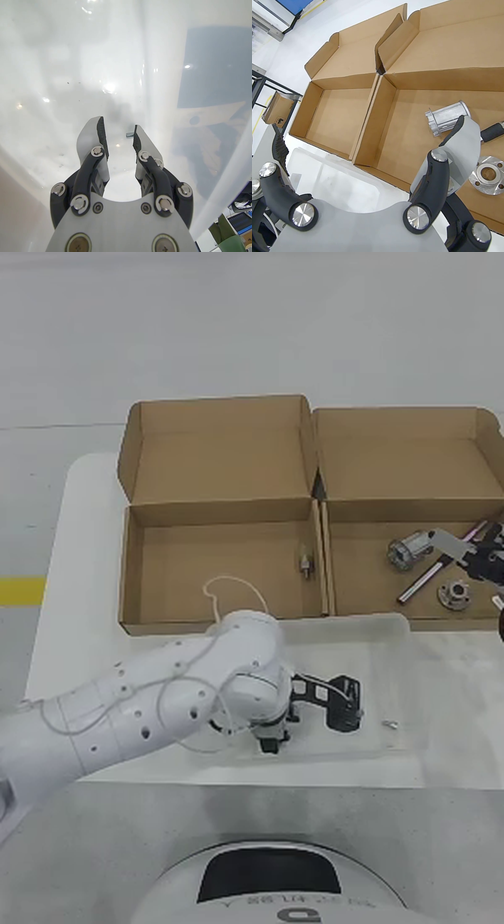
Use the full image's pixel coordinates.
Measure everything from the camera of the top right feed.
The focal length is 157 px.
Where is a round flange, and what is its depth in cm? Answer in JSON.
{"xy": [490, 175], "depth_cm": 21.4}
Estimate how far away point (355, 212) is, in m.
0.350
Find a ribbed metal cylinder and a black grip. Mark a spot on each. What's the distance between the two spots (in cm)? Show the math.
Ribbed metal cylinder: at (446, 116), depth ≈ 25.8 cm
Black grip: at (493, 132), depth ≈ 23.2 cm
Offset in the image plane ≈ 6.8 cm
Depth offset = 25.8 - 23.2 = 2.6 cm
Distance = √(offset in the image plane² + depth offset²) = √(6.8² + 2.6²) = 7.3 cm
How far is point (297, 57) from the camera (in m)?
2.892
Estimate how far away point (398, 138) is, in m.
0.348
